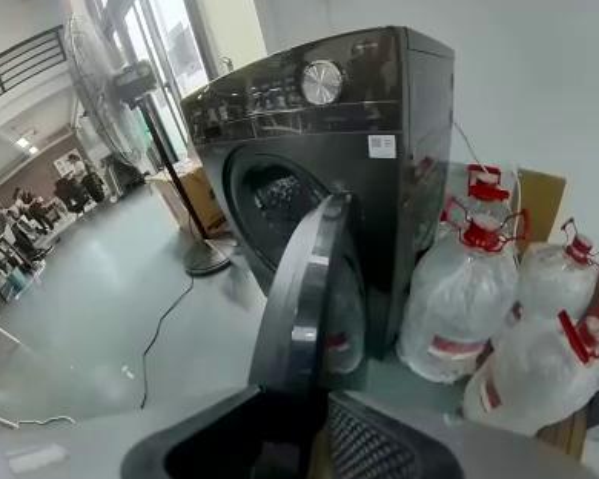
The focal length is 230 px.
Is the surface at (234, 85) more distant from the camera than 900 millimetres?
No
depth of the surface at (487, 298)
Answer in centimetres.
Roughly 40.3 centimetres from the viewpoint.
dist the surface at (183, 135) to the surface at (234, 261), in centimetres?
Approximately 222.3 centimetres.
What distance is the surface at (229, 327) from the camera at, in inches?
Its depth is about 38.5 inches.
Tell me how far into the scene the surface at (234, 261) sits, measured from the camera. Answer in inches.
That's 51.3 inches.
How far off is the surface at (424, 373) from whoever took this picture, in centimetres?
It's 60.5 centimetres away.
